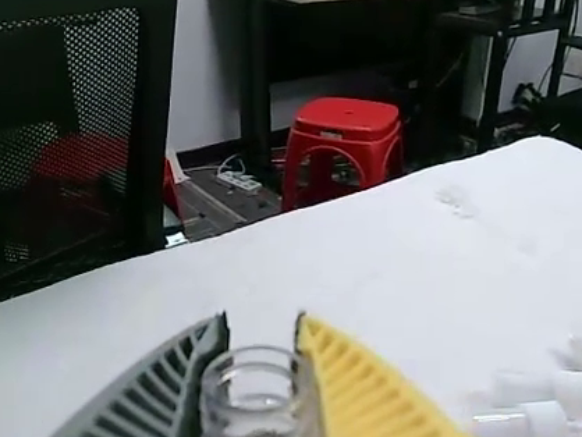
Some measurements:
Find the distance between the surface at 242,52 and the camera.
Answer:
257.8 cm
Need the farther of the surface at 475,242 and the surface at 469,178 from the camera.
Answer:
the surface at 469,178
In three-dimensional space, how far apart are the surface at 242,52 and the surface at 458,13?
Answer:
91.1 cm
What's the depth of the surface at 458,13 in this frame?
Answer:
206.2 cm
